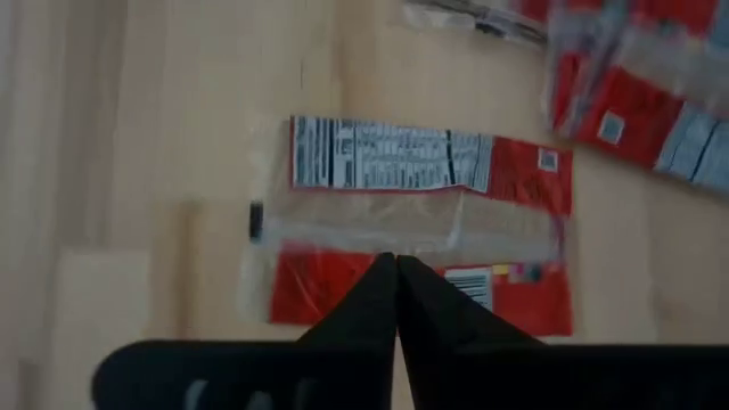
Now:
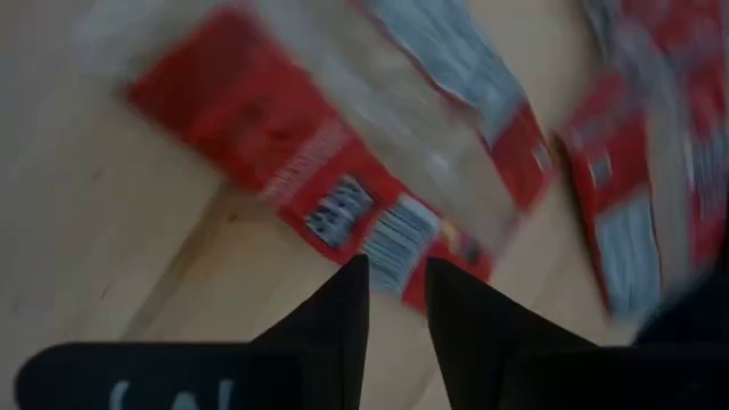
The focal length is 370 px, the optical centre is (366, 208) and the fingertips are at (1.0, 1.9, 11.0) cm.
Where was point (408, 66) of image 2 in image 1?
[385, 197]
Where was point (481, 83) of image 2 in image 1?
[456, 163]
